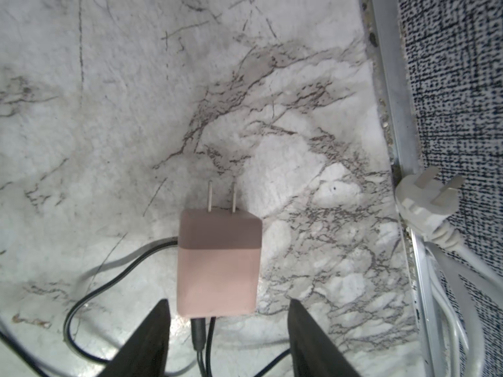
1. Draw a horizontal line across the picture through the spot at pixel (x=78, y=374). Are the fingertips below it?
no
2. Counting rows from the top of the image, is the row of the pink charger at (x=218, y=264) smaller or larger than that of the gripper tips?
smaller
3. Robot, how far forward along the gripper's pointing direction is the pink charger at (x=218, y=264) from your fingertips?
1.6 centimeters
